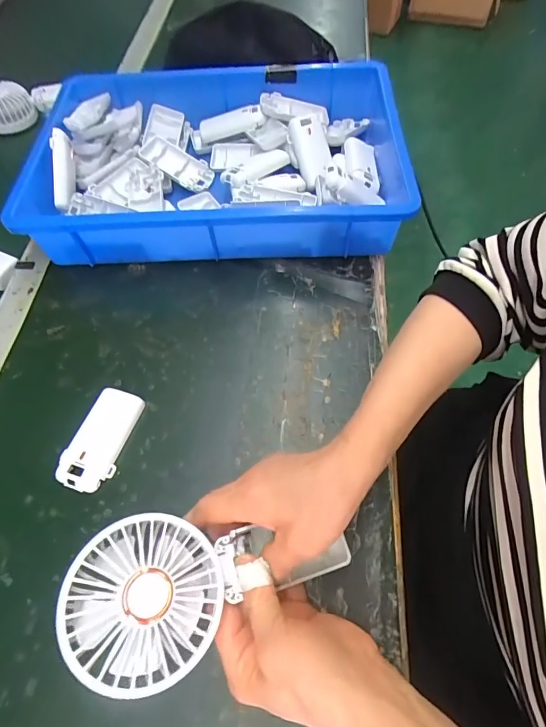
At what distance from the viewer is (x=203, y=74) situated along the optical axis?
1.830 feet

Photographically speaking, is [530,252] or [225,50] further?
[225,50]

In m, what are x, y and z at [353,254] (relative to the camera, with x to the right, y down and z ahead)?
(0.095, -0.127, 0.465)

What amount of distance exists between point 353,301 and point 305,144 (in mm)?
236

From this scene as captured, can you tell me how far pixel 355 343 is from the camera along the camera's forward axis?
41.7 cm

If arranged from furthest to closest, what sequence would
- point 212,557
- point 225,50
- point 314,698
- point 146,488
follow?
1. point 225,50
2. point 146,488
3. point 212,557
4. point 314,698

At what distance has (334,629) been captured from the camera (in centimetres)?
24.0

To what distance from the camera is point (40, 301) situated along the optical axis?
0.47m

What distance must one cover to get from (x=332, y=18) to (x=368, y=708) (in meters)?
1.61

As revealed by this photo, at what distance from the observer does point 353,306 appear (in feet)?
1.44

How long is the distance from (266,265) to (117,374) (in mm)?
209

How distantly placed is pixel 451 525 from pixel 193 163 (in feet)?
1.77

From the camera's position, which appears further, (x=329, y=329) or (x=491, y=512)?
(x=329, y=329)

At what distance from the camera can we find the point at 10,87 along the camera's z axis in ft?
2.17

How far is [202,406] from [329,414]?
123 millimetres

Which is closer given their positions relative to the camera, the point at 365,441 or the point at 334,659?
the point at 334,659

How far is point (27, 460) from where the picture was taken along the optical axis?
36.8 centimetres

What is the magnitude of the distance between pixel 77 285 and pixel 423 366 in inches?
15.75

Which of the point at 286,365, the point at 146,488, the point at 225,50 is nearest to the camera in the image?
the point at 146,488

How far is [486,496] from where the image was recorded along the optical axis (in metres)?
0.29

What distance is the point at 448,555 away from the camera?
0.39 metres

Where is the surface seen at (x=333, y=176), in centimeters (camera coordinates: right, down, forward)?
(6.6, -20.2, 43.0)

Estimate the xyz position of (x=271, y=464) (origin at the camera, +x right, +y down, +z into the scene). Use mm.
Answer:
(-1, 70, 276)
